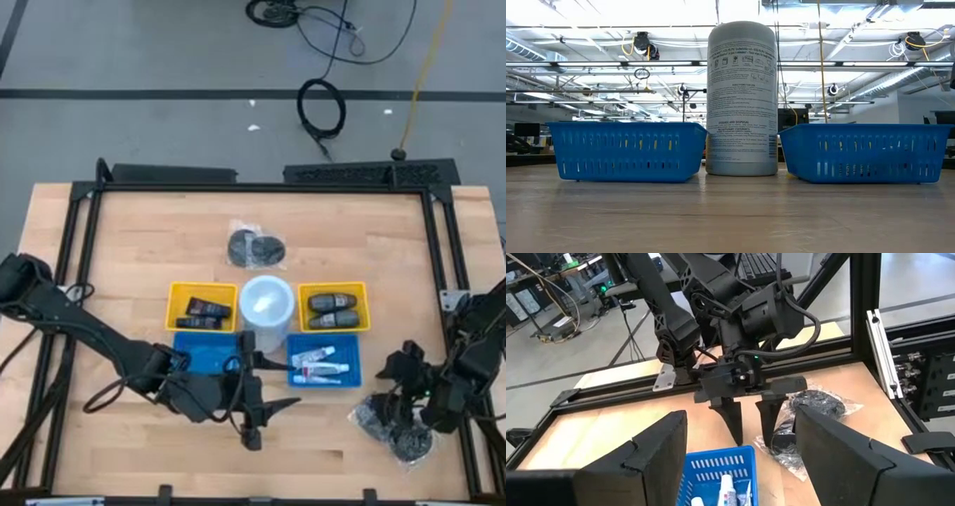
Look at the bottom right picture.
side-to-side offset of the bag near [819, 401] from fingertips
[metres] 0.162 metres right
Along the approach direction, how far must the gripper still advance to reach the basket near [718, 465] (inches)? About 7.7 inches
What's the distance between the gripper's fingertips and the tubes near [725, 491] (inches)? About 10.5 inches
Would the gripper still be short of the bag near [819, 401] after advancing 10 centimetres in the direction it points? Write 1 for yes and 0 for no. 1
